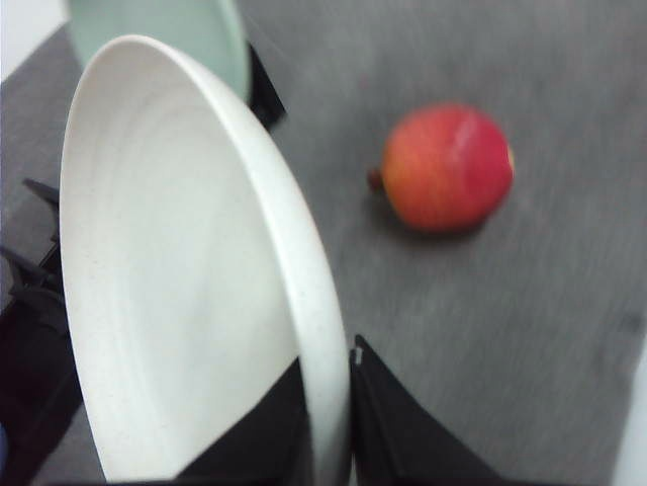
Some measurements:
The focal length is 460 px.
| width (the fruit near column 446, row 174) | 7.8 centimeters. |
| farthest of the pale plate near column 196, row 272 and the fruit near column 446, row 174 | The fruit. |
